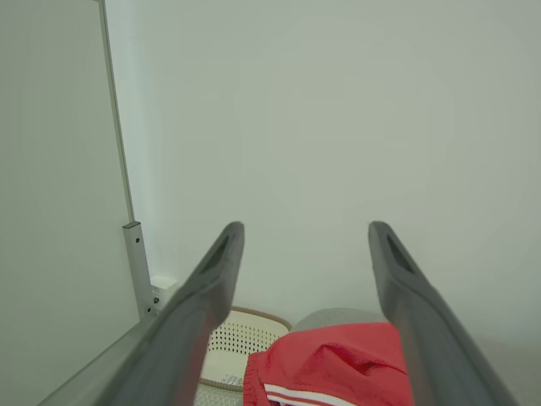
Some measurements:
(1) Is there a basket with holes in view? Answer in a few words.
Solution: Yes, there is.
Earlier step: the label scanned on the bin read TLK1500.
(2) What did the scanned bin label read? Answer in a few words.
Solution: It read TLK1500.
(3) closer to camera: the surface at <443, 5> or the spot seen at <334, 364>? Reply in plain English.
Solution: The spot seen at <334, 364> is nearer.
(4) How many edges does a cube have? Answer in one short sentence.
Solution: A cube has twelve edges.
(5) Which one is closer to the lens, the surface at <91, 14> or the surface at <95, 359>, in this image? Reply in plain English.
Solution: The surface at <91, 14> is the nearer one.
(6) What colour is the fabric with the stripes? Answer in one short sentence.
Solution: The fabric is red with white stripes.
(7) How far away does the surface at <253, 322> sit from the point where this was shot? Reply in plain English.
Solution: Roughly 78.4 centimetres.
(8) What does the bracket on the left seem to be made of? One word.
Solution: Metal
